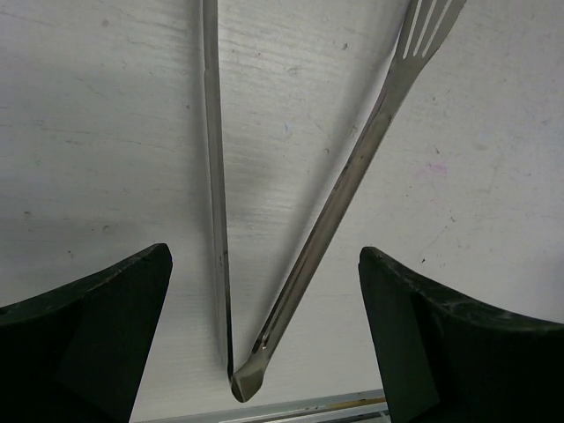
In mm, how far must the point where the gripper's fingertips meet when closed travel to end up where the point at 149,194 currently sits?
68

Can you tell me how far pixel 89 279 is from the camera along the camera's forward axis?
0.101 metres

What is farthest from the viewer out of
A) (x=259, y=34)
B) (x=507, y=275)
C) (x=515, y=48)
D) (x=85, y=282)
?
(x=507, y=275)

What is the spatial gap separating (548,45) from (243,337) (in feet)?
0.910

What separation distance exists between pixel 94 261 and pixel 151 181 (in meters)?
0.051

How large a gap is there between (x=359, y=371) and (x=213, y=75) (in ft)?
0.790

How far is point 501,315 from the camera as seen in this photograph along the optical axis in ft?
0.251

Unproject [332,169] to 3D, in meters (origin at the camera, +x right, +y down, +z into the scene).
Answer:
(0.034, -0.027, 0.204)

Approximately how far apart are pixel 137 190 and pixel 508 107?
0.798 ft

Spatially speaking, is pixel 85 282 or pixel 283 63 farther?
pixel 283 63

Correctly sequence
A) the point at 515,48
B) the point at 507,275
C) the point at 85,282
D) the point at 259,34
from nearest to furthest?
the point at 85,282 < the point at 259,34 < the point at 515,48 < the point at 507,275

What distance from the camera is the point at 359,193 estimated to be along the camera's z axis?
21.6 cm

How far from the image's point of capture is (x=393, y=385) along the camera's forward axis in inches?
4.26

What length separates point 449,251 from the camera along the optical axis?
0.262 metres

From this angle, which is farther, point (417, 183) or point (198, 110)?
point (417, 183)

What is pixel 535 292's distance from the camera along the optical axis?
12.56 inches

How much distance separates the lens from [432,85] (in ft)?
0.680

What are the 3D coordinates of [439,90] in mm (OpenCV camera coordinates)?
(100, -76, 210)

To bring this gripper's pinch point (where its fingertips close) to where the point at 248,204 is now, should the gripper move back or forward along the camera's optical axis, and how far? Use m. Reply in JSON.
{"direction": "forward", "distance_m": 0.044}

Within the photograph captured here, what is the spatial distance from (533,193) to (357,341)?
183 mm

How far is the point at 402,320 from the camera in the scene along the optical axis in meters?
0.101

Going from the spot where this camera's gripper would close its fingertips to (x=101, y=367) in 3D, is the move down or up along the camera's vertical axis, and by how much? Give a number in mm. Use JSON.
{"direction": "down", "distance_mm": 24}

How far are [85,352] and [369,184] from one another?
17.7 cm

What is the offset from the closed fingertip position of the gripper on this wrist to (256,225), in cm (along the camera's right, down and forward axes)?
(-0.6, -1.1, 5.0)

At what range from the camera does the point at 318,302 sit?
0.235m

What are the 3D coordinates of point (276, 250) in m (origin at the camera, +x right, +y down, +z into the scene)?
(0.001, 0.022, 0.210)
